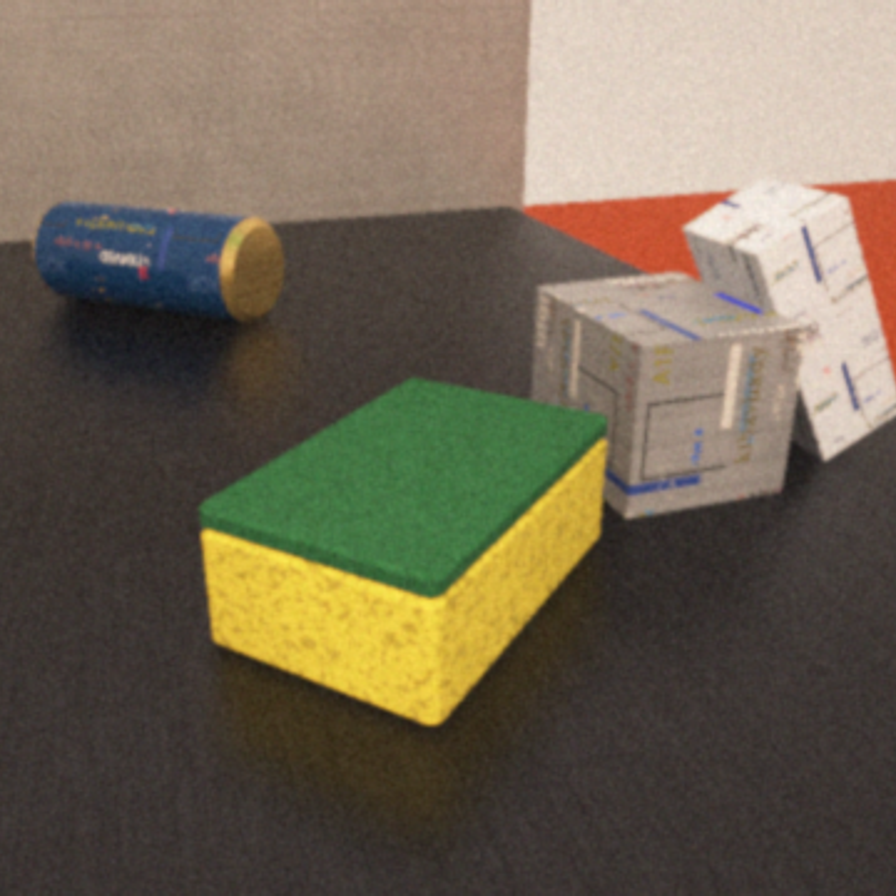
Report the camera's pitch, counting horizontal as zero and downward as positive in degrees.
24

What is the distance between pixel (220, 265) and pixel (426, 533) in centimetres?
29.2

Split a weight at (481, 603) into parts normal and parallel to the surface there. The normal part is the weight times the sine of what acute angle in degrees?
0

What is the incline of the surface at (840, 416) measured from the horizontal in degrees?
90

